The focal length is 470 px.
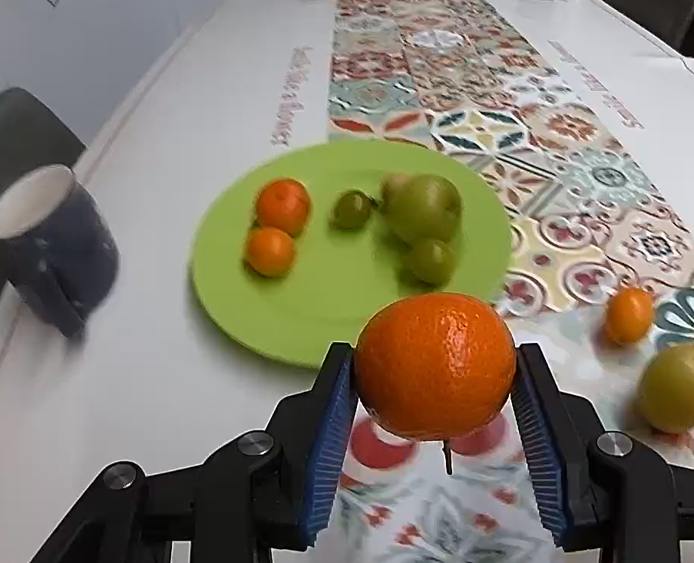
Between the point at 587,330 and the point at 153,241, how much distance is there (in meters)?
0.326

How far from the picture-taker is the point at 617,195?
1.130 feet

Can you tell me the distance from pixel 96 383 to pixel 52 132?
0.371m

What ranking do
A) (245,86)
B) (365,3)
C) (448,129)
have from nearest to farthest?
(448,129), (245,86), (365,3)

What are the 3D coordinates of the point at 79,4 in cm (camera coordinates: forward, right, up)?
(101.6, -80.8, 73.9)

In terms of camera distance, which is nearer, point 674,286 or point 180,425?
point 180,425

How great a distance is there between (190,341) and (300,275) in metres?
0.086

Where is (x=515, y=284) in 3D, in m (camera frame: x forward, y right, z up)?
(0.295, 0.110, -0.003)

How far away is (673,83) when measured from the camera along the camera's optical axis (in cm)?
49.7

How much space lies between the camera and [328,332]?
269 mm

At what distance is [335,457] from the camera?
0.311ft

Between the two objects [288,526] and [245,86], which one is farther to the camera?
[245,86]

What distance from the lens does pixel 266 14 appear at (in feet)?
2.560

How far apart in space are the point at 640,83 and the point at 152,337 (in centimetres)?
62.3

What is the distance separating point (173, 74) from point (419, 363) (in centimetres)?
65.4

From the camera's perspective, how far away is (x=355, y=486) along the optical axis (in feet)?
0.724

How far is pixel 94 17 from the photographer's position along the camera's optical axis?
1.106 meters

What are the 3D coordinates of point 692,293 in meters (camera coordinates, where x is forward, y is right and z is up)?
(0.267, 0.239, -0.014)

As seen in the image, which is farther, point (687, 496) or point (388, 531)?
point (388, 531)

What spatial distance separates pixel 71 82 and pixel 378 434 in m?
1.272

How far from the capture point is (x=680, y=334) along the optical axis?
0.248 m

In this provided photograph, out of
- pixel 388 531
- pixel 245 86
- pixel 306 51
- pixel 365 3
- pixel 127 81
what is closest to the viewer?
pixel 388 531

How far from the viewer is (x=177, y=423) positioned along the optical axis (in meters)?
0.253
